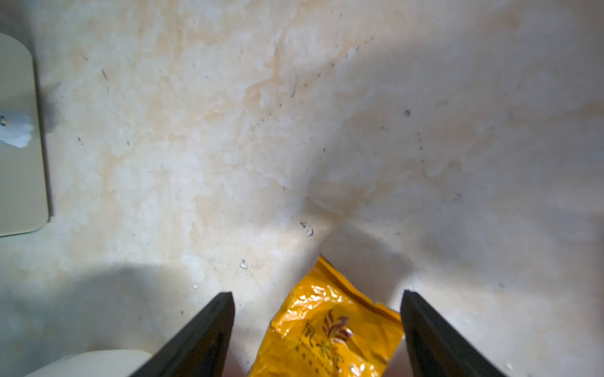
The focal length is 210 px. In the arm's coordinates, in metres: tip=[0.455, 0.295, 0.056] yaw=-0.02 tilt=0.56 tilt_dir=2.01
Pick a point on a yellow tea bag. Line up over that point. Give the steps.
Yellow tea bag: pixel (330, 329)
Spot straight below the gripper: (314, 291)
Offset right in the image ≈ 0.009 m
Offset up in the image ≈ -0.014 m
Image right, in the arm's axes = (cos(yaw), sin(yaw)) = (cos(-0.02), sin(-0.02)) = (1.000, -0.020)
Image up, in the arm's axes = (-sin(yaw), cos(yaw)) = (0.020, 1.000)
Move = offset right × image right + offset up × image up = 0.009 × (1.000, -0.020) + (-0.014) × (0.020, 1.000) = (0.009, -0.014) m
New position = tip + move = (0.455, 0.295) + (0.009, -0.014) = (0.464, 0.281) m
Length of the move = √(0.009² + (-0.014)²) = 0.017 m
Already lined up (within 0.02 m)? 0.017 < 0.02, so yes
